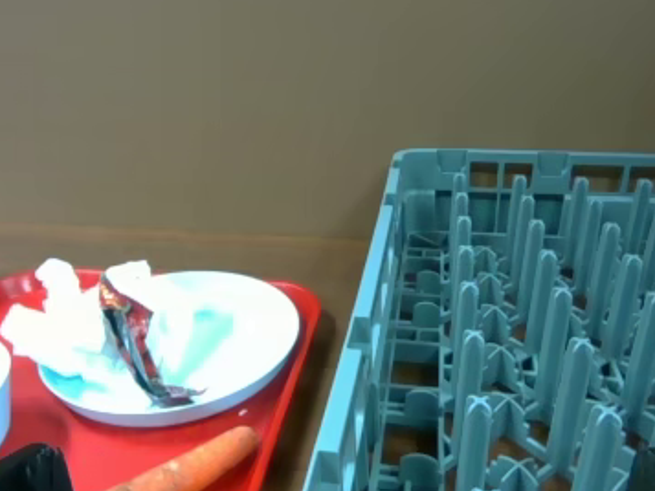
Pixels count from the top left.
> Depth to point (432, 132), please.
The depth is 0.571 m.
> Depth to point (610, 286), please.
The depth is 0.431 m.
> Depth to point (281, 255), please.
The depth is 0.597 m.
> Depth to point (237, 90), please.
The depth is 0.586 m.
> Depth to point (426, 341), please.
The depth is 0.433 m.
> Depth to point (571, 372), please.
The depth is 0.290 m.
